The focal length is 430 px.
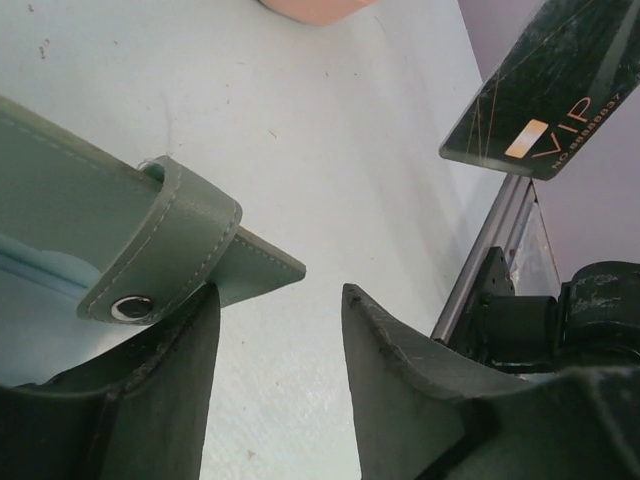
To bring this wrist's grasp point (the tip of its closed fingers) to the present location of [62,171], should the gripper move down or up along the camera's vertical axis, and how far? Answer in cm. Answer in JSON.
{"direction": "up", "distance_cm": 3.2}

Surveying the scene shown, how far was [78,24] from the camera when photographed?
0.538ft

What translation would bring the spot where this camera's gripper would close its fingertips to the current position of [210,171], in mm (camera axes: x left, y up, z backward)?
(40, 52, -58)

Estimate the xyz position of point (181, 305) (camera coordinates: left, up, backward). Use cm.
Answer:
(3.8, -1.8, -11.5)

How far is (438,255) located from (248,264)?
302 millimetres

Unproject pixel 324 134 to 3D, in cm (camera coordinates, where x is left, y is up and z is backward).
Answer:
(-0.2, 6.9, -28.2)

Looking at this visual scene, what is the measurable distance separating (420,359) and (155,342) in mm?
54

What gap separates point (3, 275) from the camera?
0.443ft

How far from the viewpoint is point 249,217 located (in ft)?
0.73

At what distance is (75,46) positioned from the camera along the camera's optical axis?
16.2 centimetres

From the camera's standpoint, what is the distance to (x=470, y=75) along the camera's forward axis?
51.0cm

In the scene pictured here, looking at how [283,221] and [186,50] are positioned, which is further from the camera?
[283,221]

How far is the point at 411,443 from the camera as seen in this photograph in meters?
0.07

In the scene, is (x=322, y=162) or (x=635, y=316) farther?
(x=635, y=316)

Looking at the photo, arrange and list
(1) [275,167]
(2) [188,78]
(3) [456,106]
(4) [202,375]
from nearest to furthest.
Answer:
(4) [202,375] < (2) [188,78] < (1) [275,167] < (3) [456,106]

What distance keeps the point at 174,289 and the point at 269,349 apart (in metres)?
0.13

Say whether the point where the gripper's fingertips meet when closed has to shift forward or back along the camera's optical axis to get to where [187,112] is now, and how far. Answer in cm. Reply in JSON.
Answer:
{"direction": "forward", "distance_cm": 5.2}

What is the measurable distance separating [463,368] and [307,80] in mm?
235

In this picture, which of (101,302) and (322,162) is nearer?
(101,302)

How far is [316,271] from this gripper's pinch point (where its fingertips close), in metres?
0.11

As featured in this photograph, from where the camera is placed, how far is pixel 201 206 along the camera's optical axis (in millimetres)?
94

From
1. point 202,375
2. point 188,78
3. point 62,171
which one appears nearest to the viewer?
point 62,171

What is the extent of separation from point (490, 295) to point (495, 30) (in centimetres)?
34.8

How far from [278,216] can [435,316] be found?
7.85 inches

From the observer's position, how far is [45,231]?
0.303ft

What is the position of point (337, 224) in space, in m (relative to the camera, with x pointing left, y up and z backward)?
(-0.011, 0.010, -0.282)

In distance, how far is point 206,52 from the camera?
21.3 centimetres
